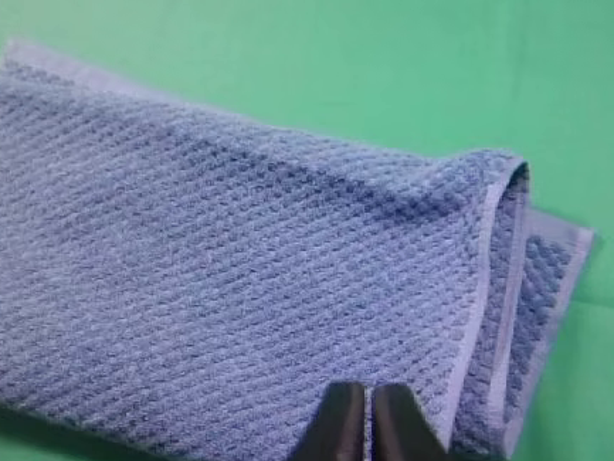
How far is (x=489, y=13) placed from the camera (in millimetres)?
567

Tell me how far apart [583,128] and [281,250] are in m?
0.196

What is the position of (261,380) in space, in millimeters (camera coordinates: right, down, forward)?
(-24, 78, 444)

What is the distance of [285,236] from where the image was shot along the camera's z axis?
483mm

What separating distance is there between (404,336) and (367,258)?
54 mm

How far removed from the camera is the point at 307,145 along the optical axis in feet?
1.640

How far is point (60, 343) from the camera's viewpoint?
471mm

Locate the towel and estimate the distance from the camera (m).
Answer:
(196,250), 0.490 m

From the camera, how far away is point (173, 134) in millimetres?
519

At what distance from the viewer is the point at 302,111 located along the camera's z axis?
55.7 cm

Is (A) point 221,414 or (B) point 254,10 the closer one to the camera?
(A) point 221,414

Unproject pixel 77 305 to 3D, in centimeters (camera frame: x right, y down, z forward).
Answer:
(-12.7, 4.2, 48.3)

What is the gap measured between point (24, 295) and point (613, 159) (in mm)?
345

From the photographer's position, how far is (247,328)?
46.3 centimetres

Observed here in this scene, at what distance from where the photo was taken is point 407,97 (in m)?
0.549

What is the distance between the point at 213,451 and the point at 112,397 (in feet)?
0.208
